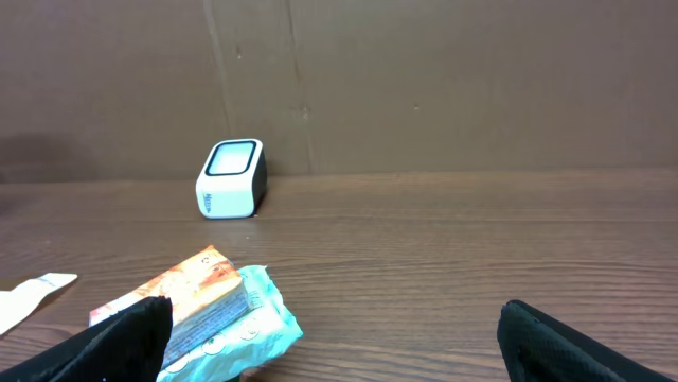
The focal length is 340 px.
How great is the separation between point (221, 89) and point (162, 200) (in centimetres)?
22.6

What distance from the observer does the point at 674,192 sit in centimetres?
46.4

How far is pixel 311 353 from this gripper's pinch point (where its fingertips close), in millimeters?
230

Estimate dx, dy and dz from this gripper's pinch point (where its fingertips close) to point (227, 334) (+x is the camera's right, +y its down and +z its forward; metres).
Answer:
(-0.059, 0.044, 0.092)

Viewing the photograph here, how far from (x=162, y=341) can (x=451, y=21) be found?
0.55 m

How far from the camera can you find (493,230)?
43.0 cm

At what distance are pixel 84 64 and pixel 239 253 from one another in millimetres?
516

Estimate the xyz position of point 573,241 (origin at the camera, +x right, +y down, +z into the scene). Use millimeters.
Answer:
(275, 60, 394)

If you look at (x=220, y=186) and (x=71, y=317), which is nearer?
(x=71, y=317)

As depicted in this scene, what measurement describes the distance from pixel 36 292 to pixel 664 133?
86.5cm

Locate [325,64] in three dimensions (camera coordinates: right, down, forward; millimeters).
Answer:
(-17, -205, 561)

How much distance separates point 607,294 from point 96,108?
859mm

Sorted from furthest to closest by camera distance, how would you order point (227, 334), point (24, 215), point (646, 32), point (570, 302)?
point (24, 215)
point (646, 32)
point (570, 302)
point (227, 334)

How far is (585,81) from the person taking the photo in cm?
50.3

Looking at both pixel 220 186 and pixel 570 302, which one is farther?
pixel 220 186

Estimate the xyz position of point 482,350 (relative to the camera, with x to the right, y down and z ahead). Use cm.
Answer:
(12.1, 13.3, 28.2)

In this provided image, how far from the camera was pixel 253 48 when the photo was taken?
571mm

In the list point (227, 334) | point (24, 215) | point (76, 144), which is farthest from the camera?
point (76, 144)

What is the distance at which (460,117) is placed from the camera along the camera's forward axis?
1.835ft

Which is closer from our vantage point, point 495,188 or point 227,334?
point 227,334

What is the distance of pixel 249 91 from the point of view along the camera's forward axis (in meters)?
0.61

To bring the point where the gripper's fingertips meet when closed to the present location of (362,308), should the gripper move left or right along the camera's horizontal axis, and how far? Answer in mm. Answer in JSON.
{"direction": "right", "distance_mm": 26}

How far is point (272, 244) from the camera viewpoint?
1.492 ft

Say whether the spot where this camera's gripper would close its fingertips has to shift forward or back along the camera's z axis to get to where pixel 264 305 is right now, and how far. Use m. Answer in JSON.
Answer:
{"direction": "forward", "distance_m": 0.112}

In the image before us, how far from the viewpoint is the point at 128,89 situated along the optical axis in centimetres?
65.0

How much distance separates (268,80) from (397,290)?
41.6 centimetres

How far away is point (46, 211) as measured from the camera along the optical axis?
0.63 metres
